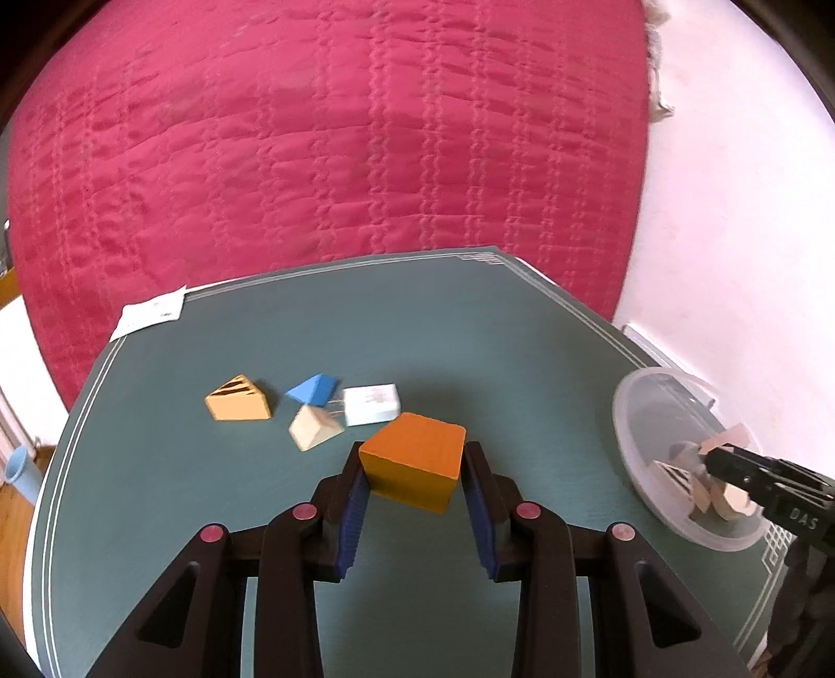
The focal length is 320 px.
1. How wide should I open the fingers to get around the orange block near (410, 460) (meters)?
It's about 0.033 m across.
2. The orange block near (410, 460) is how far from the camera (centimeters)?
Its depth is about 9.8 cm.
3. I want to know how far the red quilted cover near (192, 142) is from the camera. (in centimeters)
Looks like 35.5 cm.
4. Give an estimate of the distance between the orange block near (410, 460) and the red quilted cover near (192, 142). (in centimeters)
Roughly 63.3 cm in a straight line.
